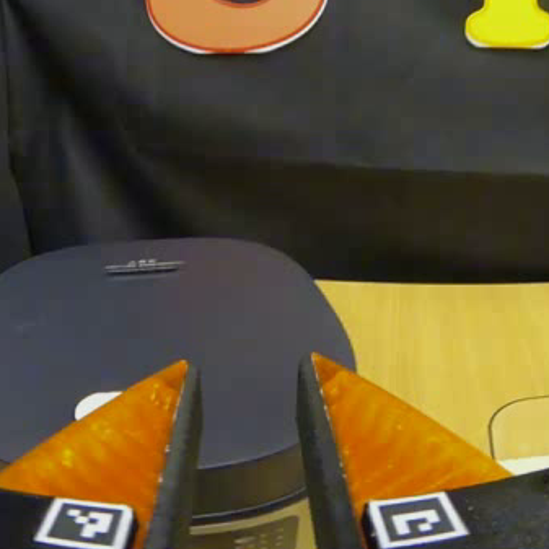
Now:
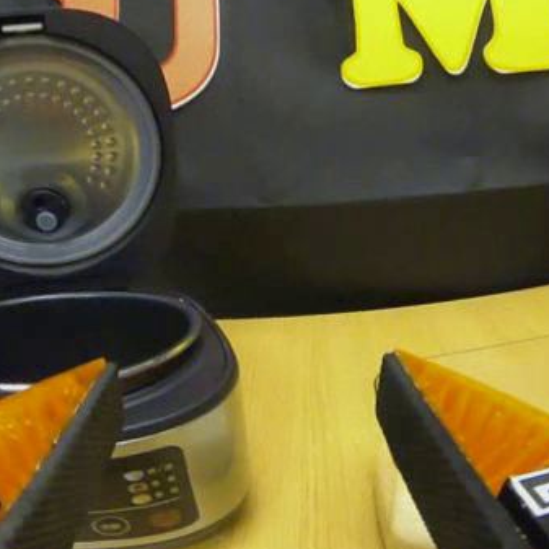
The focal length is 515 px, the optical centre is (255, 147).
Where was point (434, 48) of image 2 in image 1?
out of view
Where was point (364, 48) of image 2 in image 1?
[492, 3]
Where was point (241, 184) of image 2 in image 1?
[344, 142]
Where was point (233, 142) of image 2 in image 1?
[338, 90]
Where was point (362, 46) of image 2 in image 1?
[491, 1]
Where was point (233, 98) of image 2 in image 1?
[342, 42]
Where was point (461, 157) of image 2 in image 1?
out of view
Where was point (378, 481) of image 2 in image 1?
hidden
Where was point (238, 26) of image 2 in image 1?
out of view
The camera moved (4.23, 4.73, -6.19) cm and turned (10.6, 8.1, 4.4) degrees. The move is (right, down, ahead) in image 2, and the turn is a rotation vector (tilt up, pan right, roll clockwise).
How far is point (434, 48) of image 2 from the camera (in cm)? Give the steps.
Same point in image 1: out of view, so can't triangulate
Depth ≈ 62.7 cm
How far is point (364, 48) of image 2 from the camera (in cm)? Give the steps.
Same point in image 1: (492, 3)
Lens distortion: too large to triangulate
Depth ≈ 65.5 cm
